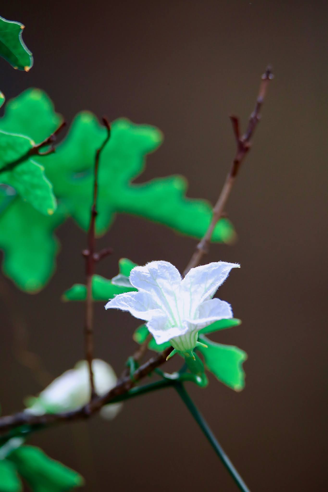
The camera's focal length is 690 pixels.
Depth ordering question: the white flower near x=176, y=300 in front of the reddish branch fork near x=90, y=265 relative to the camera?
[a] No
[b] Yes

[b]

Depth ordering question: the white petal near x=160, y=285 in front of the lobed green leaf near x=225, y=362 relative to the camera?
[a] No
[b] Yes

[b]

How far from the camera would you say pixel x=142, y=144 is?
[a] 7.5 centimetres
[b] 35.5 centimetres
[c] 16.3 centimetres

[b]

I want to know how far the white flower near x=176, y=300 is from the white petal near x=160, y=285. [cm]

0.6 centimetres

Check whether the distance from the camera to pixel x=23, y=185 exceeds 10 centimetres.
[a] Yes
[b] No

[a]

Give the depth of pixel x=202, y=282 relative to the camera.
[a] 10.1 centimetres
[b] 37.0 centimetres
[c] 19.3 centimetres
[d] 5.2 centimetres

[c]

